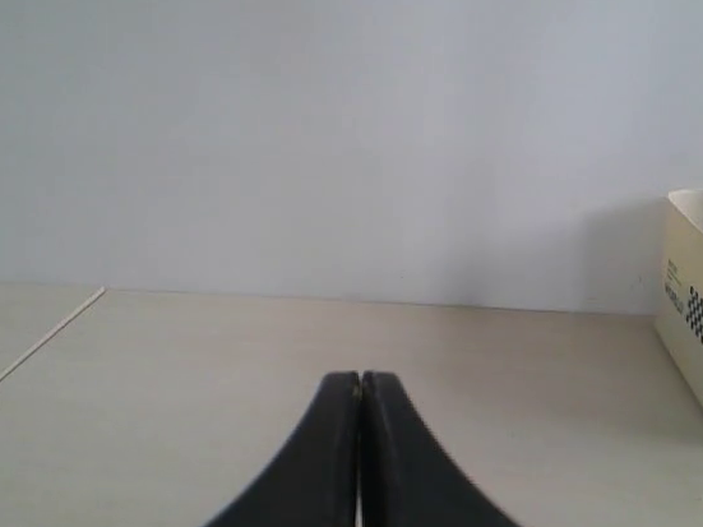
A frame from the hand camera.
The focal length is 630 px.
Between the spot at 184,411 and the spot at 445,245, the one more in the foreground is the spot at 184,411.
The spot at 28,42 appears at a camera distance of twenty-five inches.
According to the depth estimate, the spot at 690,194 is twenty-four inches from the camera.
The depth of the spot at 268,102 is twenty-five inches.
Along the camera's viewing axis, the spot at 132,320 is twenty-seven inches out.
